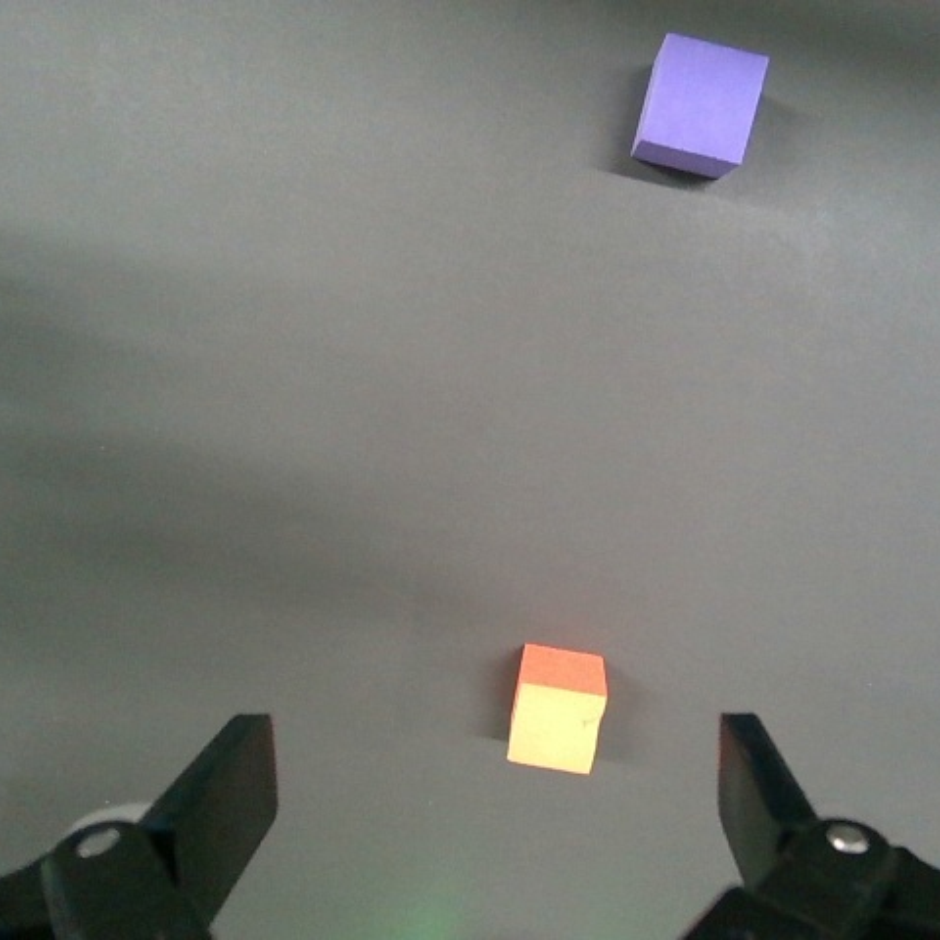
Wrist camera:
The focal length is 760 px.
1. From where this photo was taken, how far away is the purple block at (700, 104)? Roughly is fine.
17 inches
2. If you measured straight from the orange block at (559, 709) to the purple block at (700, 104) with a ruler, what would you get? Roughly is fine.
15 inches
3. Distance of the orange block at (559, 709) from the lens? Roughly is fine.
20 inches
